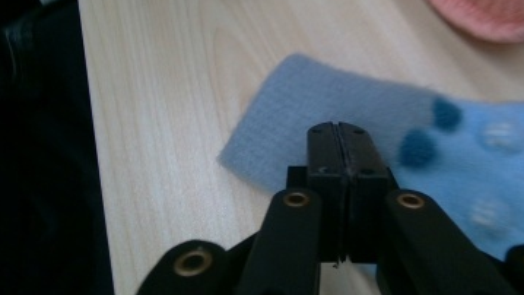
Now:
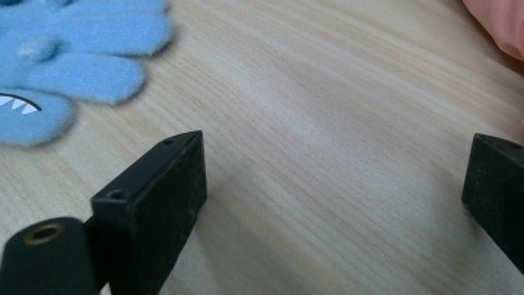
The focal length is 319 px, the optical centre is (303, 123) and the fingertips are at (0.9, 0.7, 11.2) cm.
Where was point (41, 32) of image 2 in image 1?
[491, 191]
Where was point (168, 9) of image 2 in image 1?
out of view
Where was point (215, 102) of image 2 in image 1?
out of view
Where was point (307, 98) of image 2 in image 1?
out of view
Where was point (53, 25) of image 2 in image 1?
[502, 183]
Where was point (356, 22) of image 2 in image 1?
out of view
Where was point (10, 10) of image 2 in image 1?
[450, 140]
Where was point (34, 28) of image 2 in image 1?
[480, 179]
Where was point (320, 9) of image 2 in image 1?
out of view
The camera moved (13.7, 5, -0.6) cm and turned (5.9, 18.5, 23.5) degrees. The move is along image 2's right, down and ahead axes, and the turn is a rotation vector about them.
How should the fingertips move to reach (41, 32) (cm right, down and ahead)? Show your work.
Match in image 1: (491, 191)
Lens distortion: small
With the camera's turn undone = (491, 191) rotated by (-5.9, -18.5, -23.5) degrees = (391, 162)
Shift in x = 391 - 41 = 350 px
Pixels from centre = 391 - 303 = 88 px
Depth = (focal length × move right - pixels from centre × move ahead) / shift = (319 × 13.7 - 88 × (-0.6)) / 350 = (4370.3 - (-52.8)) / 350 = 4423.1 / 350 = 12.6 cm
Right of the camera ≈ -10.5 cm
Down from the camera ≈ -3.6 cm
From the fingertips = (right, down, depth) - fingertips = (-10.5, -3.6, 12.6) - (0.9, 0.7, 11.2) = (-11.4, -4.3, 1.4) cm
Between the fingers? no
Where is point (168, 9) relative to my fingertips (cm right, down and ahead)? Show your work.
Match in image 1: out of view, so can't triangulate
Depth ≈ 14.2 cm
Right of the camera = (x - centre x) × depth / focal length = (168 - 303) × 14.2 / 319 = -6.0 cm
Down from the camera = (y - centre y) × depth / focal length = (9 - 123) × 14.2 / 319 = -5.1 cm
From the fingertips = (right, down, depth) - fingertips = (-6.0, -5.1, 14.2) - (0.9, 0.7, 11.2) = (-6.9, -5.8, 3.0) cm
Between the fingers? no
